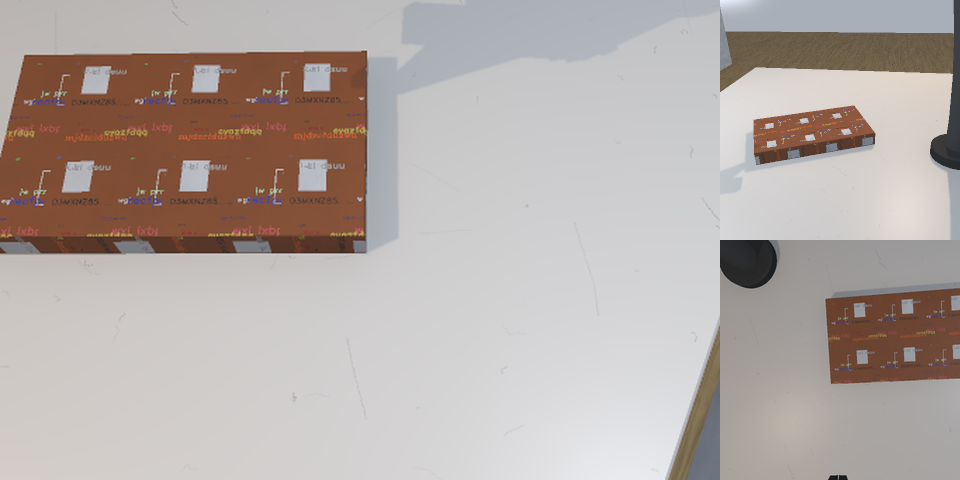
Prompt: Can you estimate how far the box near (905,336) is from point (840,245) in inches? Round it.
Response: About 7 inches

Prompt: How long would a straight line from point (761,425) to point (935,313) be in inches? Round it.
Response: About 13 inches

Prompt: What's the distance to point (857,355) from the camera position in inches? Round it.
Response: About 14 inches

